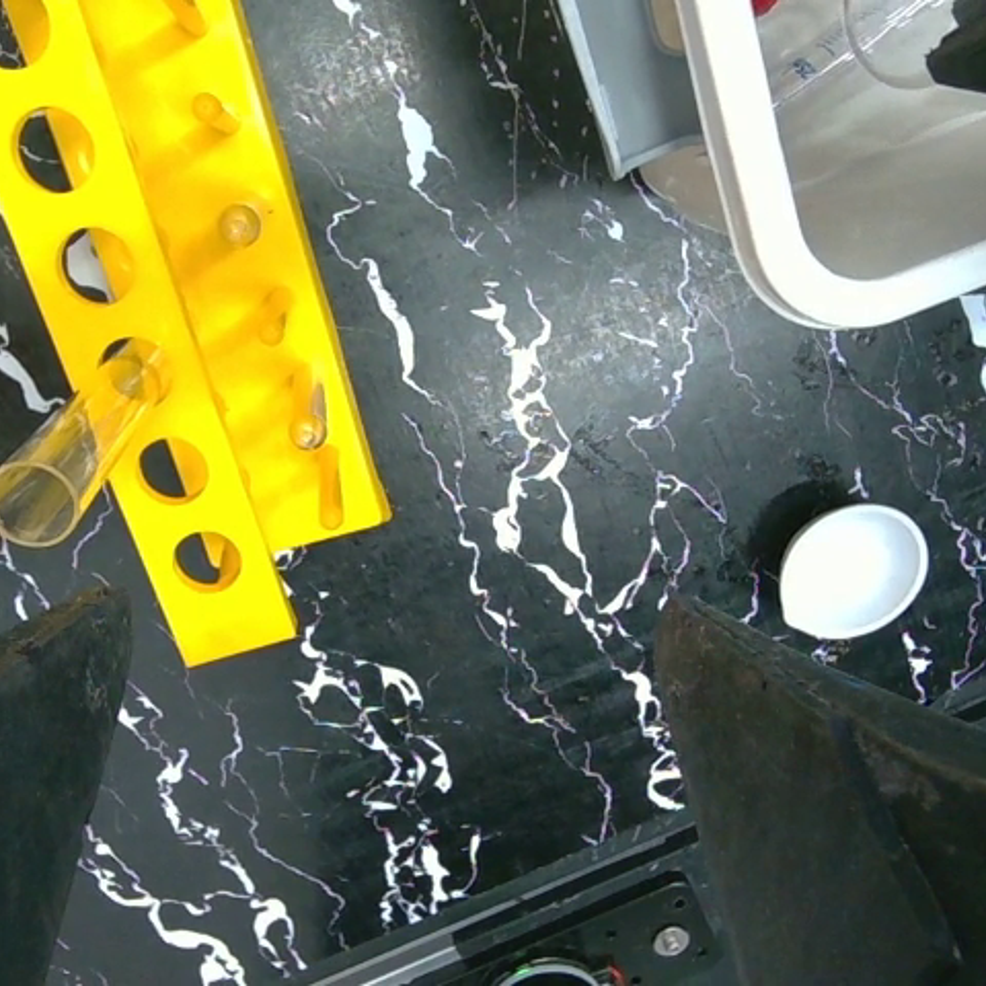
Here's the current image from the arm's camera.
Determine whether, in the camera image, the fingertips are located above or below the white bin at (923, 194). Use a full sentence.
The fingertips appear below the white bin at (923, 194) in the camera image.
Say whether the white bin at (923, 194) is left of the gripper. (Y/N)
N
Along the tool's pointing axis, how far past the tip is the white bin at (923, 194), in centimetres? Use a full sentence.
Along where the gripper points, the separation between its tips and the white bin at (923, 194) is 14.6 cm.
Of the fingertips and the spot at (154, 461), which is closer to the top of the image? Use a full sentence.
The spot at (154, 461) is nearer the top of the image than the fingertips.
